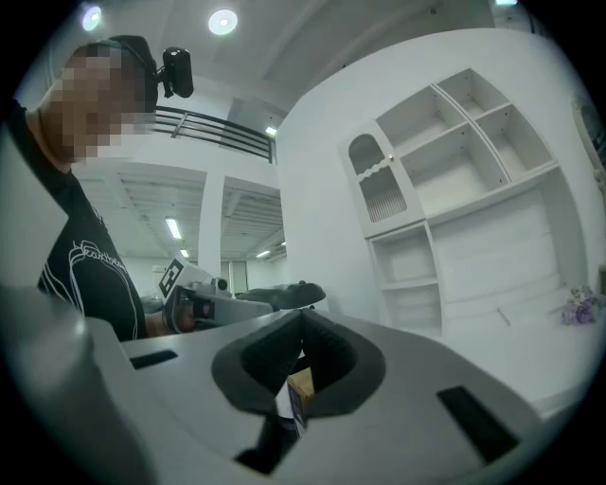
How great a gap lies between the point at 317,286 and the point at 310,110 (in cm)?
210.9

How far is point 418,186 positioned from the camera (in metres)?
0.663

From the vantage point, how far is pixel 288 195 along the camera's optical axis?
5.867ft

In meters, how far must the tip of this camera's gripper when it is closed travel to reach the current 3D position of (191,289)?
0.145

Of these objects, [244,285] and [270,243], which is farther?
[244,285]

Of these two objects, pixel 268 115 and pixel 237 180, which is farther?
pixel 268 115

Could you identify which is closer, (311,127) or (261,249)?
(311,127)

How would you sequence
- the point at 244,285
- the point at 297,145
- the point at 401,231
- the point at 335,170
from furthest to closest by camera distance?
1. the point at 244,285
2. the point at 297,145
3. the point at 335,170
4. the point at 401,231

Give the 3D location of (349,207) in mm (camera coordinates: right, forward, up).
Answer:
(366, 1058, 251)

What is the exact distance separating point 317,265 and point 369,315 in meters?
0.620

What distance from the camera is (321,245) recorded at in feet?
4.230

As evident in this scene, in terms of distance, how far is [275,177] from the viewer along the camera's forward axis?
199.0 centimetres

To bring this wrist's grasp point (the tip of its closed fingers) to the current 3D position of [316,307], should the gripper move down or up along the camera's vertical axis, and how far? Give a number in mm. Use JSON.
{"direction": "down", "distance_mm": 373}

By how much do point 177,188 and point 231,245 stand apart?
135.31 inches

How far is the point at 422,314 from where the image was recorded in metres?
0.603

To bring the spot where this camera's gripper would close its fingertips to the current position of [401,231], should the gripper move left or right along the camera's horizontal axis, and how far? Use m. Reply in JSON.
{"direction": "right", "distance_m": 0.442}

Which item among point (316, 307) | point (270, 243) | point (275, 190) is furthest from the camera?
point (270, 243)

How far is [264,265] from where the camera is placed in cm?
626.5

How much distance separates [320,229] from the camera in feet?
4.294

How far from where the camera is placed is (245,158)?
173.8 centimetres

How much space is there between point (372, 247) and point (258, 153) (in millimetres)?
2301

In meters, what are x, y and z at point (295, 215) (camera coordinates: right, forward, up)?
(-0.077, 1.633, 0.288)

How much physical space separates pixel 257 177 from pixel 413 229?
6.027 ft

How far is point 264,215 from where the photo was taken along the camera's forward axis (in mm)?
3157

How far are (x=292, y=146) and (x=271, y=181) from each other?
22.82 inches

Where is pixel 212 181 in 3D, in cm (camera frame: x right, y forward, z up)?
(-100.0, 137.0, 65.6)

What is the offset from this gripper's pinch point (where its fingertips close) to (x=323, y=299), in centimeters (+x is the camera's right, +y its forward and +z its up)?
(15.0, 82.9, -35.7)
